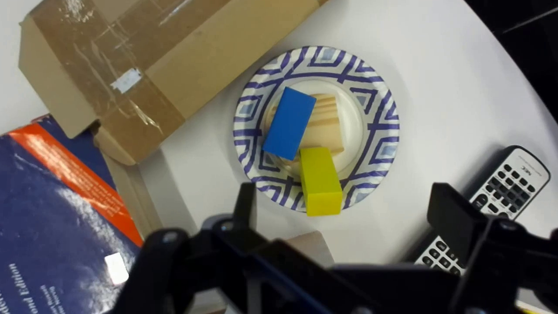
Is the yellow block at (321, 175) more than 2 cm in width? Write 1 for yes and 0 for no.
1
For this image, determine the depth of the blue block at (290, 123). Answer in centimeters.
about 28.0 cm
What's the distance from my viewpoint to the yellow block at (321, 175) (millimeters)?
about 276 mm
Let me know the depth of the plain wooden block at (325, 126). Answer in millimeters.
about 310 mm
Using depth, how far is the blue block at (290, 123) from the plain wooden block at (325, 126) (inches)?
about 1.8 in
